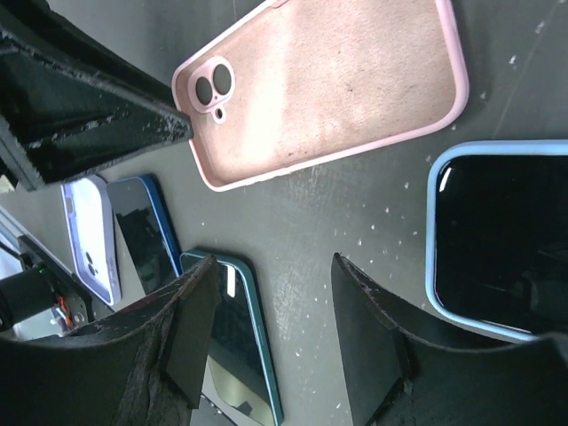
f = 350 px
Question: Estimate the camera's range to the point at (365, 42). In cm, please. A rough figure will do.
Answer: roughly 14 centimeters

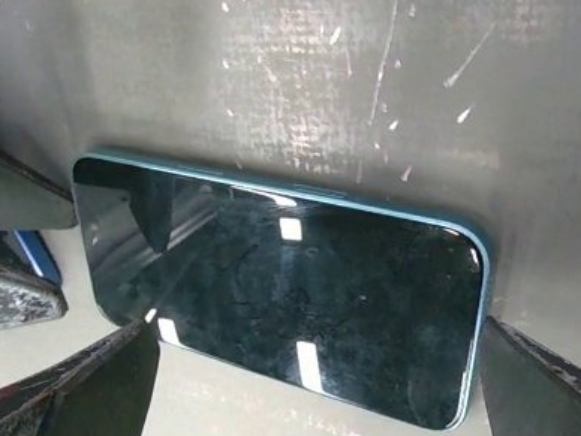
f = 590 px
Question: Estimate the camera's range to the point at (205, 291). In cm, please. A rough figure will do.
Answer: roughly 20 centimeters

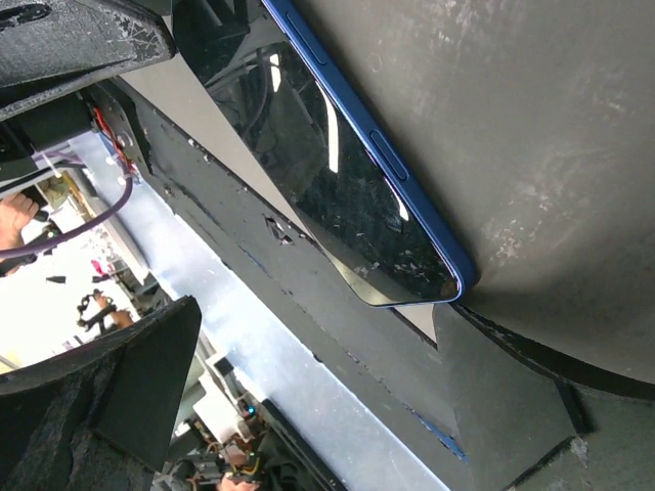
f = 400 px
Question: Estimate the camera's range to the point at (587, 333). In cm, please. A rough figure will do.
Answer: roughly 11 centimeters

